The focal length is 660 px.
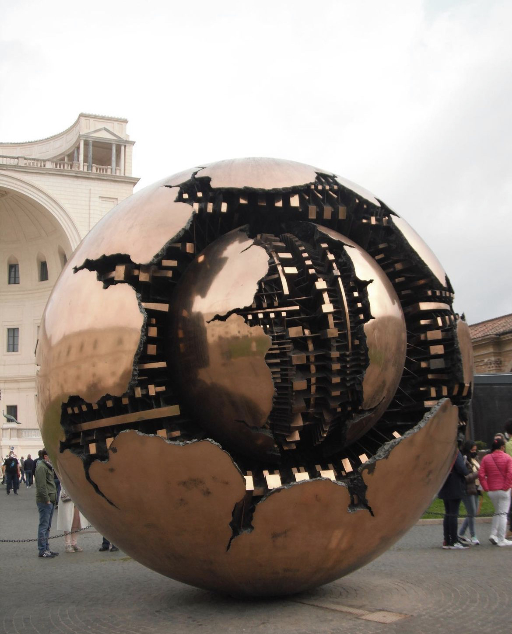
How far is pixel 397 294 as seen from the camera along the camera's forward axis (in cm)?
475

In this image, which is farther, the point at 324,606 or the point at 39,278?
the point at 39,278

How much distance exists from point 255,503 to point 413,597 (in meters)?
1.90

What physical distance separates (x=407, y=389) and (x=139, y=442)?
6.81ft

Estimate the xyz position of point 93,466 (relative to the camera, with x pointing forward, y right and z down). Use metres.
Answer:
(4.23, -1.04, 0.96)

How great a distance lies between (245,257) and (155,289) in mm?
661

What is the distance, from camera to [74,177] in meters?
36.9

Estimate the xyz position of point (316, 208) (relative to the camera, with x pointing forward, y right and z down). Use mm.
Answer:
(4621, 422, -760)

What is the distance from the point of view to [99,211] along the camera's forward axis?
36719 mm

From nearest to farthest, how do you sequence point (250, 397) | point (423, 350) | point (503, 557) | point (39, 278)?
point (250, 397)
point (423, 350)
point (503, 557)
point (39, 278)

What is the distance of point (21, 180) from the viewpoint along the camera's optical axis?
116ft

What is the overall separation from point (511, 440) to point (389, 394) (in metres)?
6.60

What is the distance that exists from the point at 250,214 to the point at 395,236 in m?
1.11

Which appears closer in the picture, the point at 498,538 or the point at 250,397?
the point at 250,397

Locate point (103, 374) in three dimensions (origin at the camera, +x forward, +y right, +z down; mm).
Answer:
(4125, -952, 360)

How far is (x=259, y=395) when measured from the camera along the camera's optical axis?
13.3 feet

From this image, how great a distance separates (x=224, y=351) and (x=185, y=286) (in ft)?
1.87

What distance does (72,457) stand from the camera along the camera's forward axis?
436 centimetres

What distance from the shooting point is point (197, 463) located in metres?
3.97

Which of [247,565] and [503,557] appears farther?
[503,557]

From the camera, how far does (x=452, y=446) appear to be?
15.6ft

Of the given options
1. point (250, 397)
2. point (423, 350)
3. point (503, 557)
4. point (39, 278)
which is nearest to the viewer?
point (250, 397)

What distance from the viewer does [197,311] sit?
4223 mm
